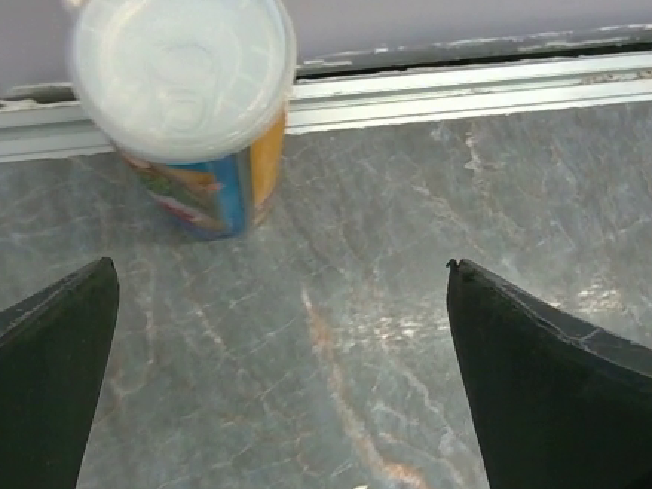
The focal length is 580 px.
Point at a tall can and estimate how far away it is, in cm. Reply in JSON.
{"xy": [184, 49], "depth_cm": 16.8}
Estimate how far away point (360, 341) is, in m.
0.292
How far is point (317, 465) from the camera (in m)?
0.279
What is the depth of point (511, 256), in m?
0.305
